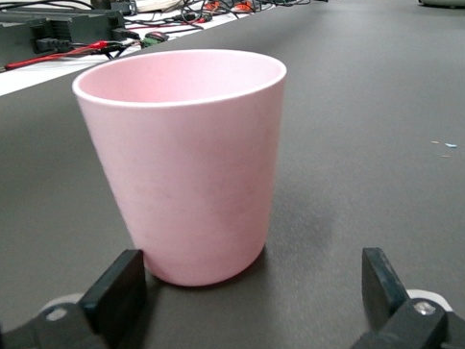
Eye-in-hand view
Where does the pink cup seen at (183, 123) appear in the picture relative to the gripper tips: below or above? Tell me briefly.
The pink cup seen at (183, 123) appears above the gripper tips in the picture.

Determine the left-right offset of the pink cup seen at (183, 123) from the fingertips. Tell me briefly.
About 16 millimetres to the left.

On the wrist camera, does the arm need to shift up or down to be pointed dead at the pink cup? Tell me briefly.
Looks like up.

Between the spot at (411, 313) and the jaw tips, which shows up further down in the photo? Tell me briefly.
The spot at (411, 313) is further down in the photo.

